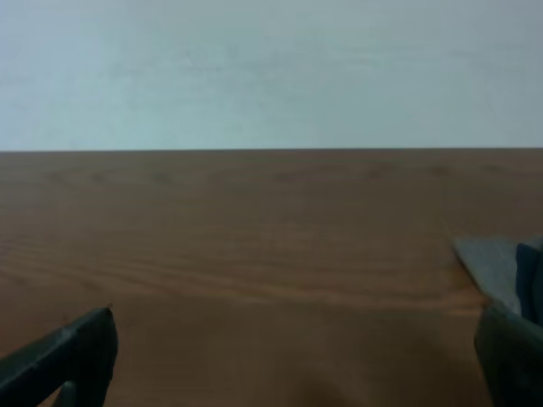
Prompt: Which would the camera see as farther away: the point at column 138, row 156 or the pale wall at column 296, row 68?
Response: the point at column 138, row 156

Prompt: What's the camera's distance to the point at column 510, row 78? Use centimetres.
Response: 49 cm

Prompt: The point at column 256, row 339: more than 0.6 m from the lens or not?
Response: no

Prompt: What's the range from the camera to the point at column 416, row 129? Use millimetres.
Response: 556 mm

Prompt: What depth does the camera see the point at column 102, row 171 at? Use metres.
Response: 0.62 m

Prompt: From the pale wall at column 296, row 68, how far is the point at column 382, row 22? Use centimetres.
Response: 14 cm

